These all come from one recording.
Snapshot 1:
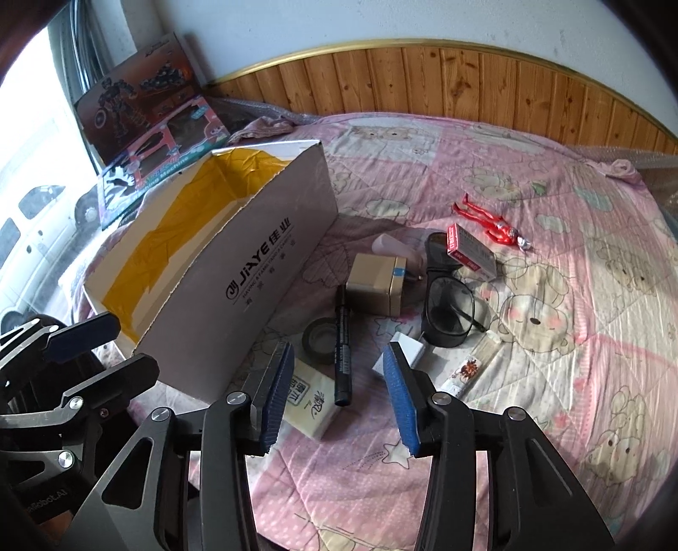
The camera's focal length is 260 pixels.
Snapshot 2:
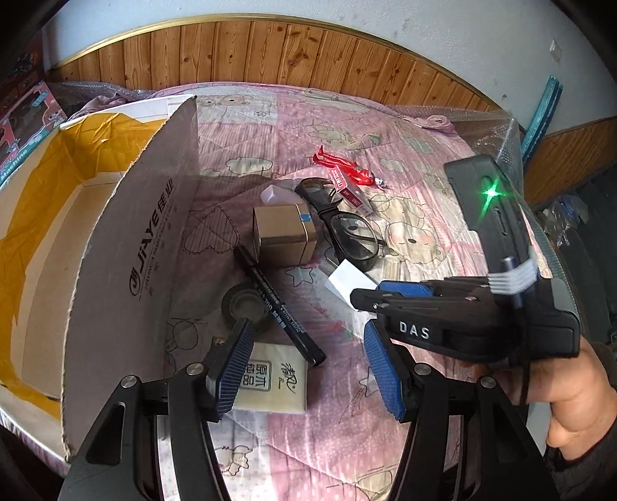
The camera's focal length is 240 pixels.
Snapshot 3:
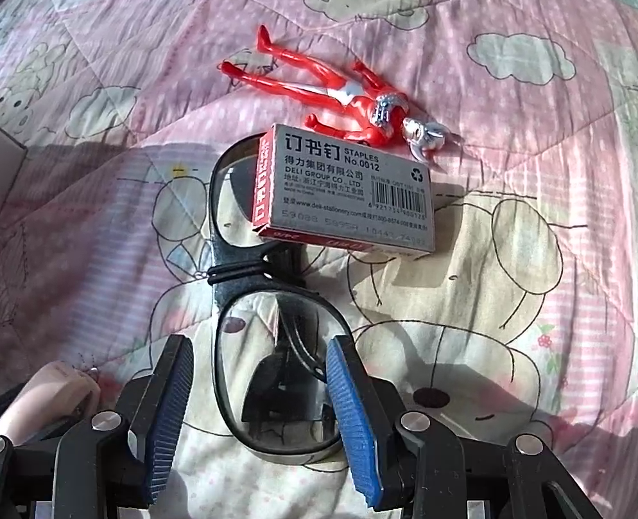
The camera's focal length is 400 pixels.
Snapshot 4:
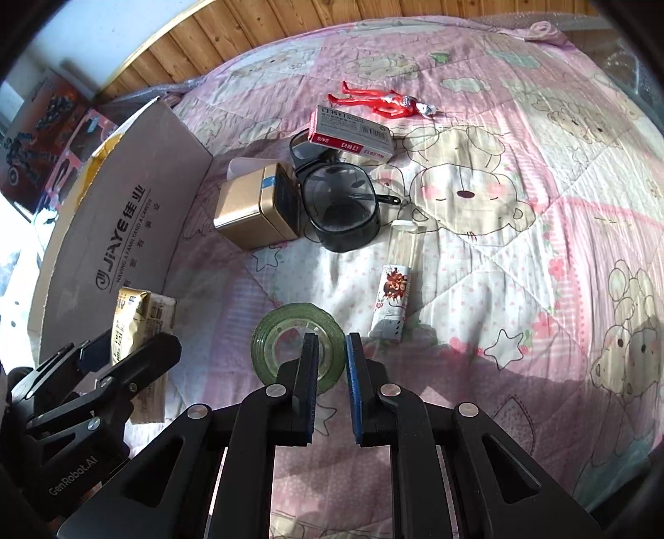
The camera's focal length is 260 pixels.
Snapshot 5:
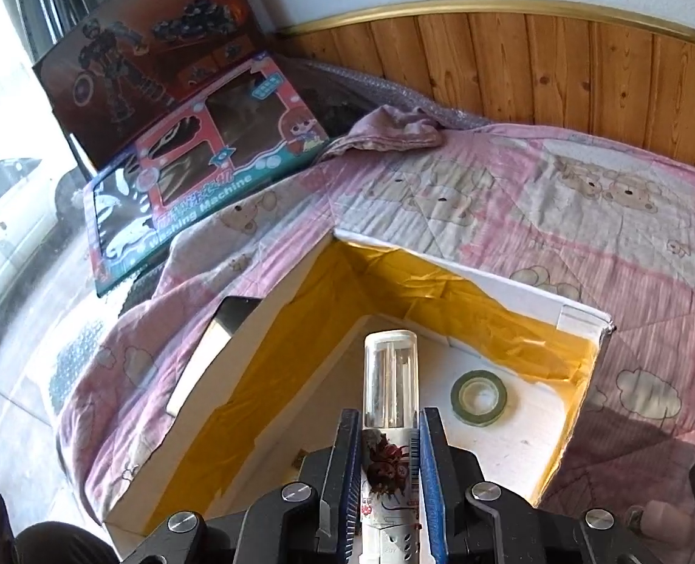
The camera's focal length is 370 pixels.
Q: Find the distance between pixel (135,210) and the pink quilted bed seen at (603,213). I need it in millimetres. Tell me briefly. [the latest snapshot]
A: About 742 millimeters, straight-line.
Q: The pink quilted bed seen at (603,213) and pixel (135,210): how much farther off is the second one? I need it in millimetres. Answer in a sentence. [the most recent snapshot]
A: Depth difference is 225 millimeters.
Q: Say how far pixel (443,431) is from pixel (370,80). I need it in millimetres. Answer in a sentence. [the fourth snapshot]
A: They're about 360 millimeters apart.
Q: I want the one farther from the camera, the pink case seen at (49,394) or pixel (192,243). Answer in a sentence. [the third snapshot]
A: Pixel (192,243) is farther.
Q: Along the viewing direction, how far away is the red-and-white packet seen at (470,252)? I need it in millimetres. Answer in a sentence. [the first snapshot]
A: It's roughly 244 millimeters from the lens.
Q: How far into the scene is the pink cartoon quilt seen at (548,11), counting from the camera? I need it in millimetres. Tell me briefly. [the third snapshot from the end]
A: Depth: 195 millimeters.
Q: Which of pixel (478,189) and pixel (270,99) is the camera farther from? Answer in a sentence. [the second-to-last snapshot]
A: Pixel (270,99) is further.
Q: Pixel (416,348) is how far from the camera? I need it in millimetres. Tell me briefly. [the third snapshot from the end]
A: Approximately 150 millimeters.
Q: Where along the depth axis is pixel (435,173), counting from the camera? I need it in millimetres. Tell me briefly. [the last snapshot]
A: About 525 millimeters.
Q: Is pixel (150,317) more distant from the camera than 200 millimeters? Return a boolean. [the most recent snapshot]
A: true
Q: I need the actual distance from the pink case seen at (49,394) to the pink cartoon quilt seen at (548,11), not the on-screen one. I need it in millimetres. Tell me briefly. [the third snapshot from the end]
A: About 360 millimeters apart.
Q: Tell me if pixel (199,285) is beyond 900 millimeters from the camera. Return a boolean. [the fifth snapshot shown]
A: false
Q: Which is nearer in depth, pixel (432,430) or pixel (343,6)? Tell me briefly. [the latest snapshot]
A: Looks like pixel (432,430).
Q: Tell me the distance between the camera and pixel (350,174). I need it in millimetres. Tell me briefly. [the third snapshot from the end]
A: 140 millimeters, roughly.
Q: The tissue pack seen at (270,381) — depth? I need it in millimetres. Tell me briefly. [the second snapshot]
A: 152 millimeters.
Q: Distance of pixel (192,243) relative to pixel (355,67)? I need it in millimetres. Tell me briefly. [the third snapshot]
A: Around 122 millimeters.
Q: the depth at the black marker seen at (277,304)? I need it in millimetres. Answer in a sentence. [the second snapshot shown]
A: That's 183 millimeters.
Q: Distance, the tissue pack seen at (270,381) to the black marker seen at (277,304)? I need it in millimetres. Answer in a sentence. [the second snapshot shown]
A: It's about 61 millimeters.
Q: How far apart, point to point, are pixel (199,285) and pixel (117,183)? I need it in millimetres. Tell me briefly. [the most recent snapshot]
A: ~358 millimeters
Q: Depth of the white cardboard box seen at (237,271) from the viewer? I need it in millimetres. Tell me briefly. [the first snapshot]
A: 228 millimeters from the camera.
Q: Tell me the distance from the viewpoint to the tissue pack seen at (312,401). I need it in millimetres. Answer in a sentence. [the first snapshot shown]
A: Its depth is about 200 millimeters.
